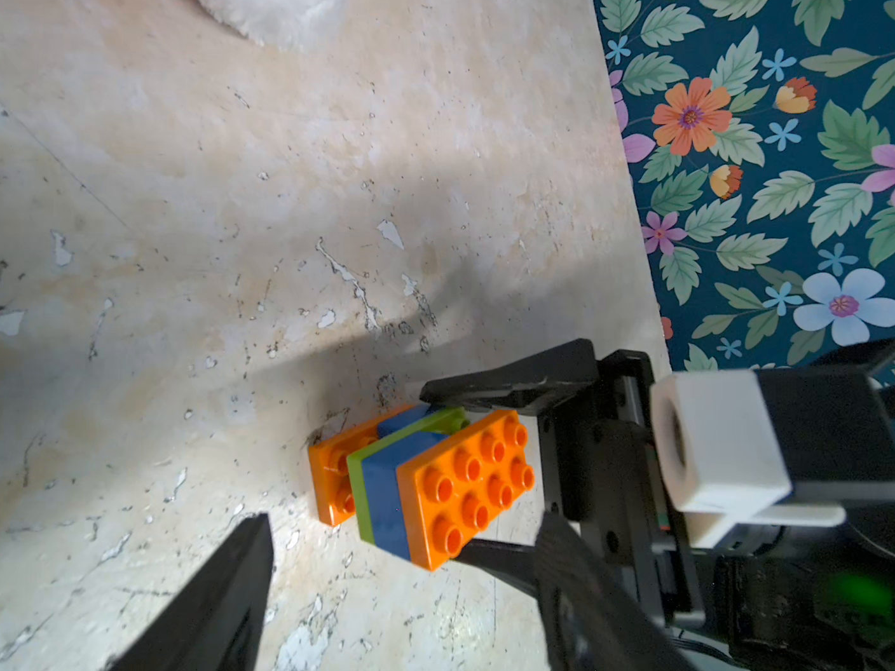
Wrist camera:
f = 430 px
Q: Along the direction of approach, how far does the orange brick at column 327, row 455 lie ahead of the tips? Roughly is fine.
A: 7 cm along the approach axis.
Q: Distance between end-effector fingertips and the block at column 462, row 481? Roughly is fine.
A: 6 cm, roughly.
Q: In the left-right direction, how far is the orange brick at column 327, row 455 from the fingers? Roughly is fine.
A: 4 cm left, roughly.
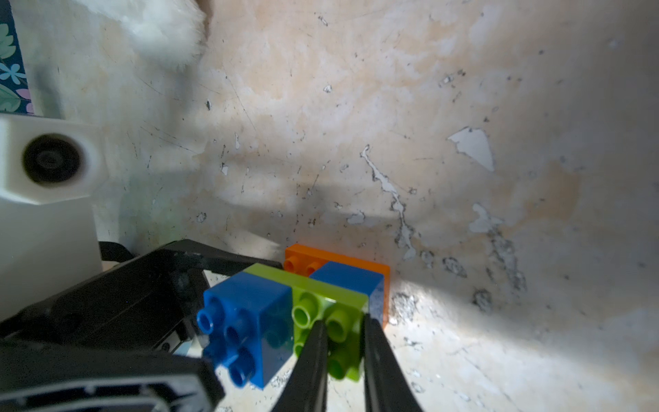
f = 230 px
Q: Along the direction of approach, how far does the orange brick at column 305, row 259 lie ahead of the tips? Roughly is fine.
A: 4 cm along the approach axis.
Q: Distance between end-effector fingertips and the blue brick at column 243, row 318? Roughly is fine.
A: 4 cm, roughly.
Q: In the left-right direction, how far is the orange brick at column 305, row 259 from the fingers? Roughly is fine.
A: 2 cm left, roughly.
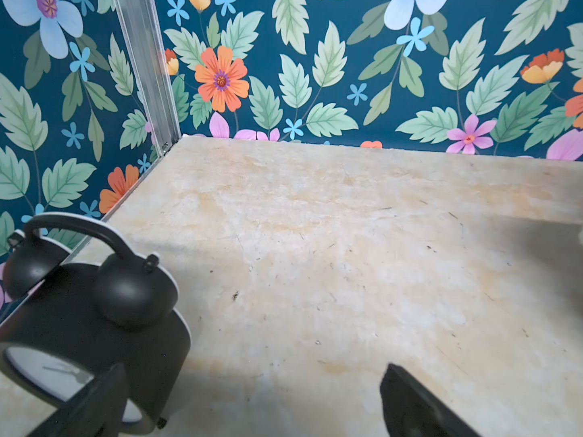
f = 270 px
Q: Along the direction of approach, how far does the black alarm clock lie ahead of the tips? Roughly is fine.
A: 3 cm along the approach axis.
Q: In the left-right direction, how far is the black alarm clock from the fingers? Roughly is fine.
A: 7 cm left, roughly.
